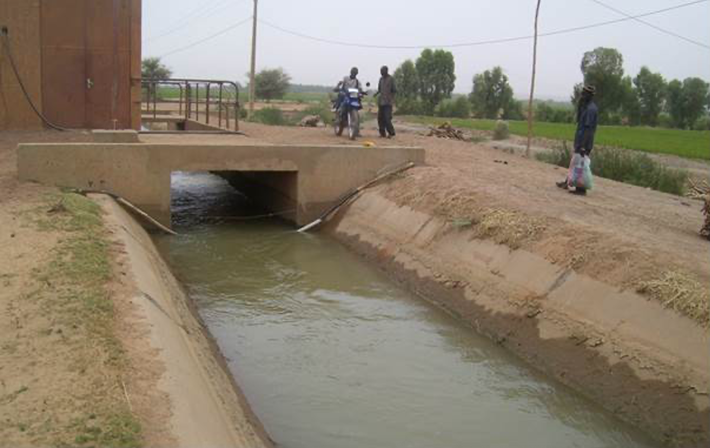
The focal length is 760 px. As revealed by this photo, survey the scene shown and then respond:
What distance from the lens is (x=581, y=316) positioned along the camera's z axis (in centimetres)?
785

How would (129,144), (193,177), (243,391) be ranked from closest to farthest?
1. (243,391)
2. (129,144)
3. (193,177)

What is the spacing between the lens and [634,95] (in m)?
66.2

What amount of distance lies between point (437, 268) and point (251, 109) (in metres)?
27.3

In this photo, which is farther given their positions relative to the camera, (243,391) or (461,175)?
(461,175)

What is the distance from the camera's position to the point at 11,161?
13727 mm

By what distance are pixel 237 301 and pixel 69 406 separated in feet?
18.9

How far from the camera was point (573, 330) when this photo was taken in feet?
25.4

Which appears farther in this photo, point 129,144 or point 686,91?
point 686,91

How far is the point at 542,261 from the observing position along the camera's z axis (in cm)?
910

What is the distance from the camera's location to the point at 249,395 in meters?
7.05

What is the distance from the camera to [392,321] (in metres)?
9.47

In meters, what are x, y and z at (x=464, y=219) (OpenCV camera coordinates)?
(1.64, -0.07, 11.33)

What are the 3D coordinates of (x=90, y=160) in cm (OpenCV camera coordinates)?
(-455, -110, 1302)

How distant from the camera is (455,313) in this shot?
9.67m

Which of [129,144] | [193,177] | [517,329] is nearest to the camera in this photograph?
[517,329]

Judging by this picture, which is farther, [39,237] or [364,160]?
[364,160]

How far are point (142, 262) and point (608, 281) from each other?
5.21 meters

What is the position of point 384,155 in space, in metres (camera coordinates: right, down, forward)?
(0.59, -1.39, 15.25)

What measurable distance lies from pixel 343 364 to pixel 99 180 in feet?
23.5

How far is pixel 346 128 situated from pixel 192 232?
8771 millimetres

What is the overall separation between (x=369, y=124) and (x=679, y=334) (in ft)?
98.2

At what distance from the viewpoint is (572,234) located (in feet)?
30.6
